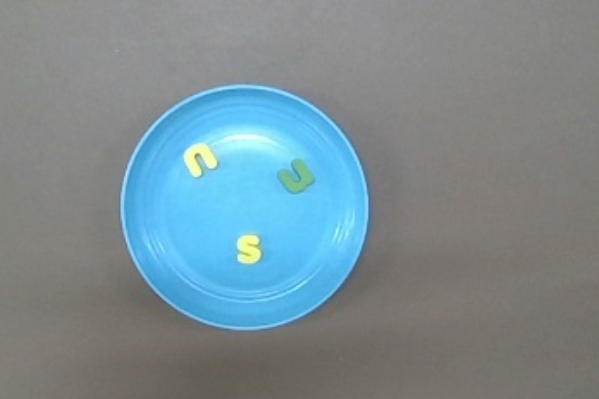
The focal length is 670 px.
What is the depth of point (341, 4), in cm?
53.2
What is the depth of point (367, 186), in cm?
55.5
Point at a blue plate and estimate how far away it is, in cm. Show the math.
Position in the image: (233, 289)
Edge pixels: (121, 207), (369, 207)
Size in the image = 369 - 121 = 248 px
Actual size ≈ 19.7 cm
Distance from the camera = focal length × actual size / size in the image = 670 × 19.7 / 248 = 53.2 cm
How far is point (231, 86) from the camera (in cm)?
51.2
